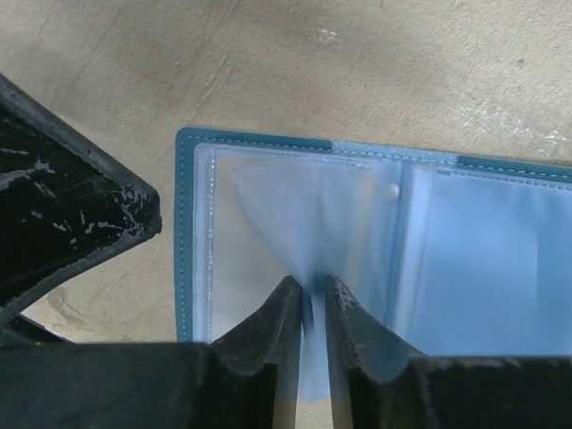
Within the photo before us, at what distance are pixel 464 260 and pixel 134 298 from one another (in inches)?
5.35

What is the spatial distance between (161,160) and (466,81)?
11.3cm

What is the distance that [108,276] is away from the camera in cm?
18.4

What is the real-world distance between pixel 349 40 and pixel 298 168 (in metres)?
0.05

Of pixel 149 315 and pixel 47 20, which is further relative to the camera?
pixel 149 315

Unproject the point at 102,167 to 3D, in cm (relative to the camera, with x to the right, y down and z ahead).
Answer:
(-3.9, -1.0, 9.1)

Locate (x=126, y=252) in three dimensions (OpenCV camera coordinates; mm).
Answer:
(-66, 16, 179)

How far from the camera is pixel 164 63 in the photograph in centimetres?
15.4

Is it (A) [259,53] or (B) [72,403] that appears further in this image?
(A) [259,53]

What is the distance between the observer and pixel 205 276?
17.0 centimetres

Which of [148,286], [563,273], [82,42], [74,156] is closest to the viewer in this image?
[74,156]

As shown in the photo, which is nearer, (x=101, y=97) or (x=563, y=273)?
(x=563, y=273)

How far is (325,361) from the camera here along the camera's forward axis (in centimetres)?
15.8

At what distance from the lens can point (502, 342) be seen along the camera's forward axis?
14.0 cm

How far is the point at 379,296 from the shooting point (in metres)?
0.15

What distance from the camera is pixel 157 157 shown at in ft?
0.54

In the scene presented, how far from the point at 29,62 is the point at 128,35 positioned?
44mm

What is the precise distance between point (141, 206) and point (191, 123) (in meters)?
0.06

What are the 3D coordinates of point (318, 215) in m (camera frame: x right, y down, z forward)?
(0.012, 0.000, 0.147)

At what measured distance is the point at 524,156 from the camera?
13.1cm

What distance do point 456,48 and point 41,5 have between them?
5.91 inches

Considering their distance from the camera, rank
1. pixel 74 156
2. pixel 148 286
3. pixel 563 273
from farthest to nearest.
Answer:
pixel 148 286 → pixel 563 273 → pixel 74 156

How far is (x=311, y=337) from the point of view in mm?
157
